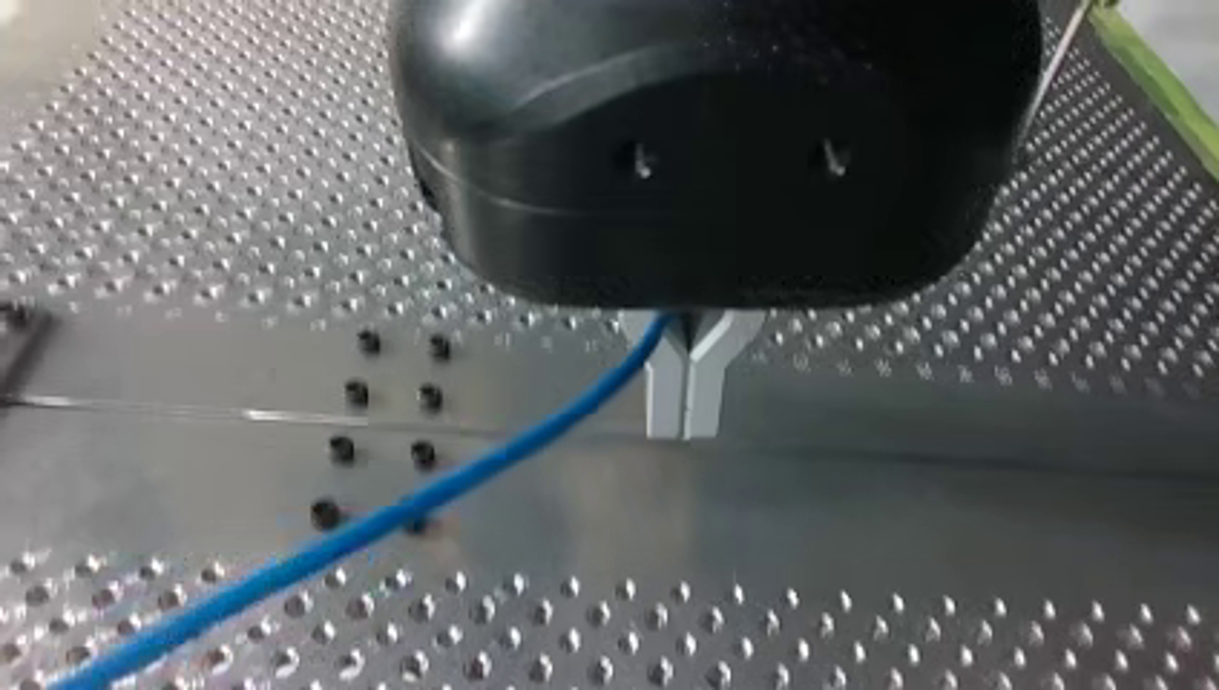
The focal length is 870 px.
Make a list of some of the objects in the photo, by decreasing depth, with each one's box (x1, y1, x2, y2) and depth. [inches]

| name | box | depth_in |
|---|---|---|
| black screw | [356, 328, 382, 356] | 14.7 |
| black screw | [417, 382, 443, 414] | 14.0 |
| black screw | [345, 380, 371, 408] | 13.9 |
| black screw | [411, 440, 437, 472] | 13.3 |
| black screw | [328, 434, 356, 466] | 13.0 |
| black screw | [310, 497, 342, 532] | 12.2 |

